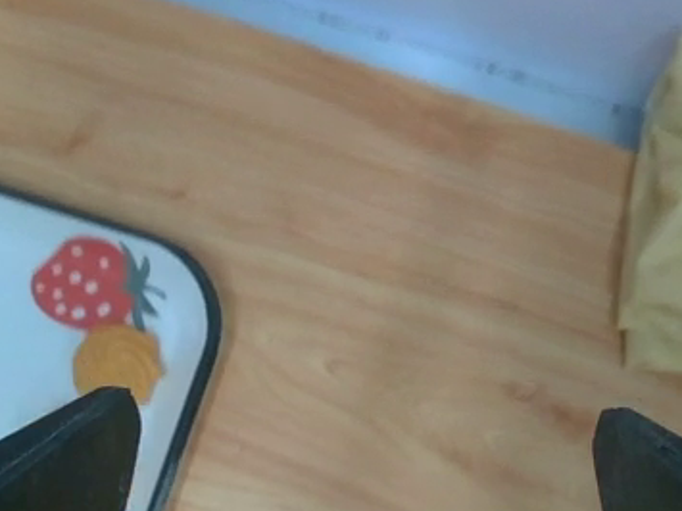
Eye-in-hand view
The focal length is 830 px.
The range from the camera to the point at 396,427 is 378 millimetres.
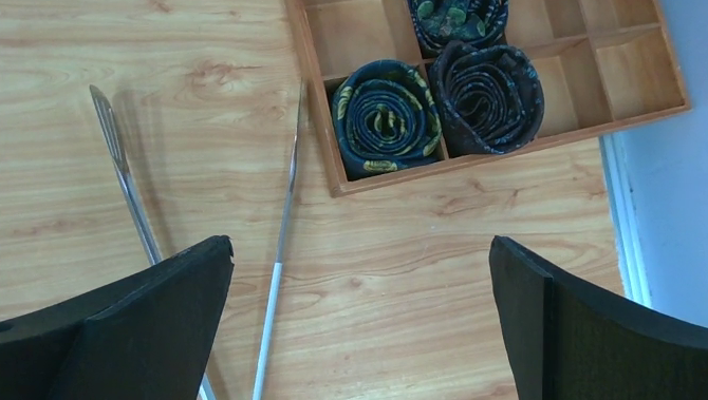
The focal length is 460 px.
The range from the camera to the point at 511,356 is 126 millimetres.
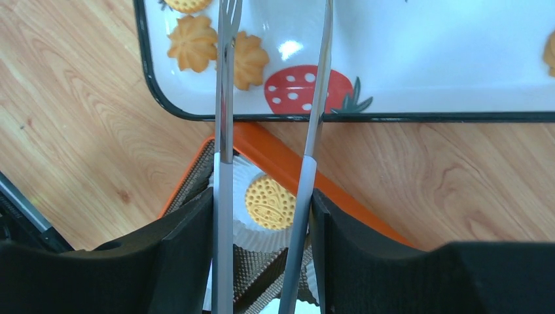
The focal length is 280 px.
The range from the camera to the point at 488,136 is 196 millimetres.
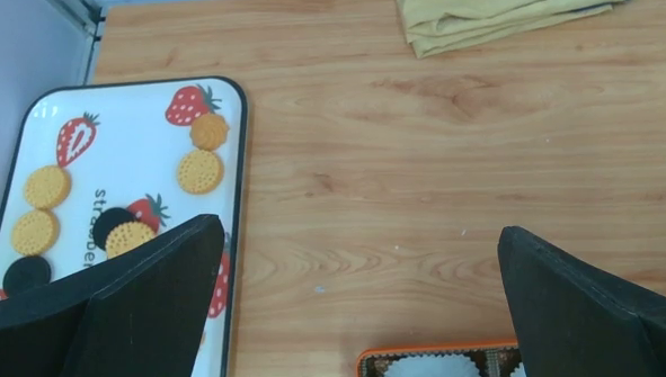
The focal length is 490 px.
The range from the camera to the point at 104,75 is 583 millimetres.
